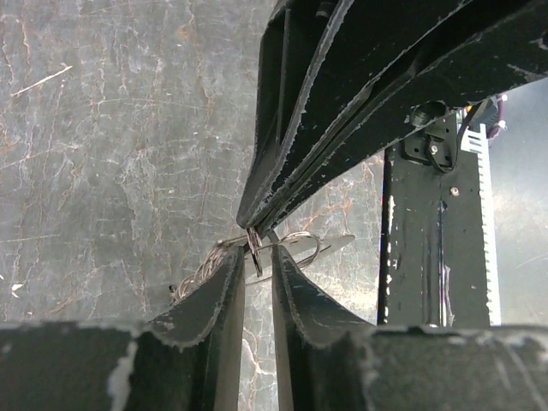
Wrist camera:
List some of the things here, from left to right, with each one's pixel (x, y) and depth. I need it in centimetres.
- black plastic part: [433, 265], 39.1 cm
- white ruler strip: [476, 142], 46.2 cm

